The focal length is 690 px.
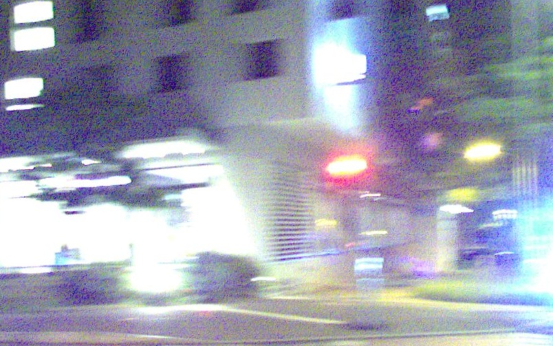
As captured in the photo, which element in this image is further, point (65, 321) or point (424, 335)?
point (65, 321)

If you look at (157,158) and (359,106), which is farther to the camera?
(359,106)

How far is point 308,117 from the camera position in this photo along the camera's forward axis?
2286 centimetres

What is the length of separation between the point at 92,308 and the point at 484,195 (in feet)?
64.7

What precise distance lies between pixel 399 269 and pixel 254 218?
29.5m

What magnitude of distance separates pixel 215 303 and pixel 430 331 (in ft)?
17.7

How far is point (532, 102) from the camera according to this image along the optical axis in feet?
93.4

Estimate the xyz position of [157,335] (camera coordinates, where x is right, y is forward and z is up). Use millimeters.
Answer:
(-1896, 10623, -2506)

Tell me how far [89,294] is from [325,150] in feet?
60.7

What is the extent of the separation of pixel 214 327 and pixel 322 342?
7.14 feet

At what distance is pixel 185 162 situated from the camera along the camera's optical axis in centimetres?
2417

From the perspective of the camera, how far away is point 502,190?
90.6 ft

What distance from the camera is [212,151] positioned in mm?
23617

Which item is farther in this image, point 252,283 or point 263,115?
point 263,115

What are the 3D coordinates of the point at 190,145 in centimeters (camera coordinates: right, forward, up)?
(-274, 2177, 84)

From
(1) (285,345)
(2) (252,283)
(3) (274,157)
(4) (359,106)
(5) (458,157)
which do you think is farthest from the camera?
(4) (359,106)

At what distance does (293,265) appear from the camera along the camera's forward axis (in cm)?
2629

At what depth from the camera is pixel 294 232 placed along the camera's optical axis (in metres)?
27.2

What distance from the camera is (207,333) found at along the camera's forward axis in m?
11.0

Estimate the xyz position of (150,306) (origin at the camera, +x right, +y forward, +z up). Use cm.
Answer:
(-261, 1390, -268)

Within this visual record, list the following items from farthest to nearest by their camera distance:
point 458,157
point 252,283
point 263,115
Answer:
1. point 458,157
2. point 263,115
3. point 252,283

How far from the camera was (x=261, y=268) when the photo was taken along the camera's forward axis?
18952 mm

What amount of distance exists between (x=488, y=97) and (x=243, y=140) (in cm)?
1189
